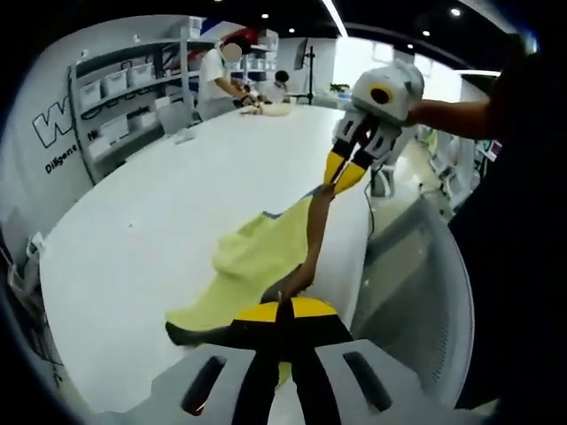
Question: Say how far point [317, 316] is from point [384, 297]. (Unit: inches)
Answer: 10.4 in

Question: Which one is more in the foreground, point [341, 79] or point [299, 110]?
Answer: point [299, 110]

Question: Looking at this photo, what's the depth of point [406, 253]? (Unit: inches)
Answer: 11.3 in

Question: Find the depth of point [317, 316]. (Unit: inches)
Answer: 3.2 in

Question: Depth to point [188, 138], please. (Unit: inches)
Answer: 35.6 in

